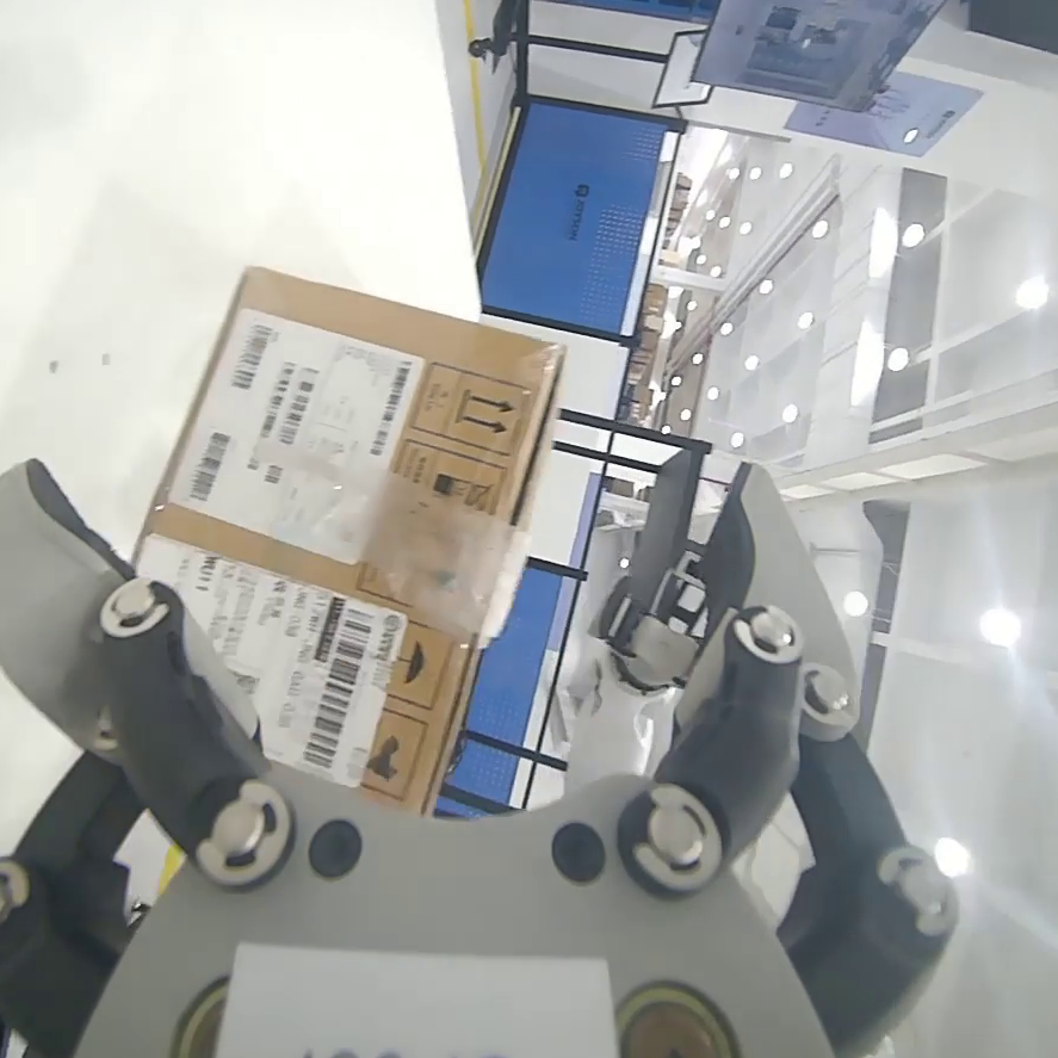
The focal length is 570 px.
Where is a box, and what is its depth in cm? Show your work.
Location: (342, 500)
Edges: (169, 461), (512, 590)
Size in pixels = sqrt((512 - 169)**2 + (590 - 461)**2) = 366 px
Physical size ~ 17.0 cm
Distance = focal length * physical size / size in pixels = 570 * 17.0 / 366 = 26.5 cm
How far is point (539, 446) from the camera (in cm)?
26.1
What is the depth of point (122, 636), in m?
0.08
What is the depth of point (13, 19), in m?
0.14
